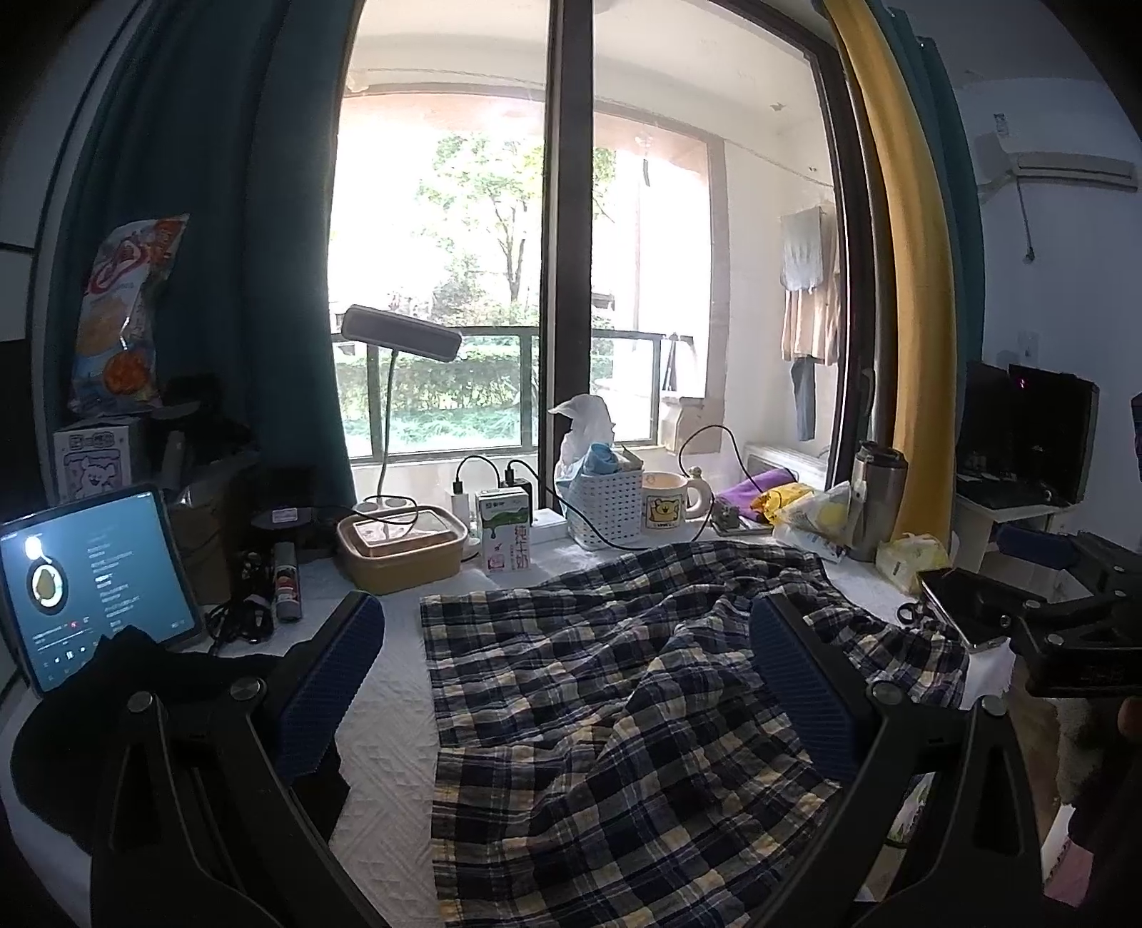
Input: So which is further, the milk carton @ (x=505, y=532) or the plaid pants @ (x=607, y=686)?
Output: milk carton
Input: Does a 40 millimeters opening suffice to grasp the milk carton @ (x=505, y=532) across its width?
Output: No.
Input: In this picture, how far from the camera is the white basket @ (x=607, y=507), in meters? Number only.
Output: 0.631
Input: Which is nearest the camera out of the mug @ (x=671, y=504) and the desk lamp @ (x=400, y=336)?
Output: desk lamp
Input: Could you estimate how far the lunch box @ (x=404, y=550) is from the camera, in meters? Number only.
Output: 0.512
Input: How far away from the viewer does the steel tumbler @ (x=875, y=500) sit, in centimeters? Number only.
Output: 51.4
